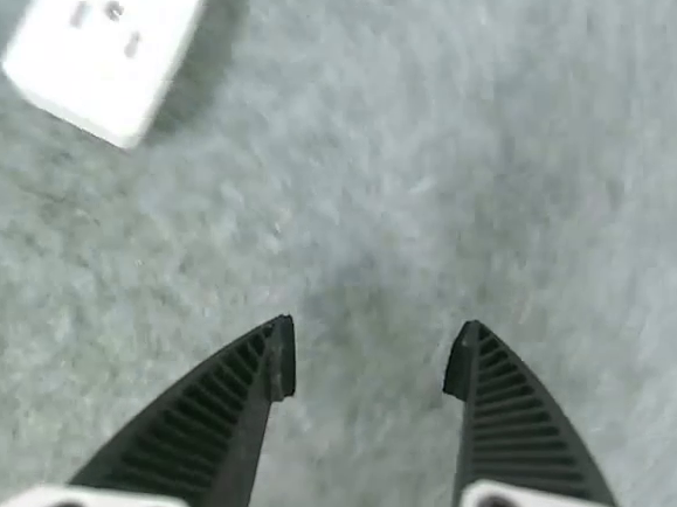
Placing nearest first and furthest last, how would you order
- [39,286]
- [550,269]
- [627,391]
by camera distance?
1. [39,286]
2. [550,269]
3. [627,391]

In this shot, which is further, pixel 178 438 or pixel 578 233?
pixel 578 233

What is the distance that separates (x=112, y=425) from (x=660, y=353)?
0.671 feet

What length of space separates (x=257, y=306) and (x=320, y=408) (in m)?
0.04

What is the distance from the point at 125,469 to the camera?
8.0 cm

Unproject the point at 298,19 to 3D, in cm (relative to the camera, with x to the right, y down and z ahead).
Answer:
(-1.2, -6.8, 15.3)

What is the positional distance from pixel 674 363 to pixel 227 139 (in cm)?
19.7

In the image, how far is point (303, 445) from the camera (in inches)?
6.94

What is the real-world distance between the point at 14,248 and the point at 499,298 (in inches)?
6.02

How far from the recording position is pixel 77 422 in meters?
0.15

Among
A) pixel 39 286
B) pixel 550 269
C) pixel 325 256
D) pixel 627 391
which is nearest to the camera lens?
pixel 39 286

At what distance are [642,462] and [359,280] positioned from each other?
0.15m

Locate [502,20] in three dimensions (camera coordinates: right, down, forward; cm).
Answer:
(5.3, -7.5, 17.1)

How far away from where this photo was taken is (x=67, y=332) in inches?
5.89

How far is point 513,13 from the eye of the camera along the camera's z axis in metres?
0.17

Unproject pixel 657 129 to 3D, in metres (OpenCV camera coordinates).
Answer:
(0.117, -0.046, 0.195)

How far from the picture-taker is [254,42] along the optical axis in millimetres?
151

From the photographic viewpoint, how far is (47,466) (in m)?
0.15

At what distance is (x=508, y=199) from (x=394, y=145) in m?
0.05

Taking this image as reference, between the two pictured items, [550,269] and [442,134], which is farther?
[550,269]

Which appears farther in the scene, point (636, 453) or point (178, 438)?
point (636, 453)

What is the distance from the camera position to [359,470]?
184mm

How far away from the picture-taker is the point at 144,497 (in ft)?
0.24
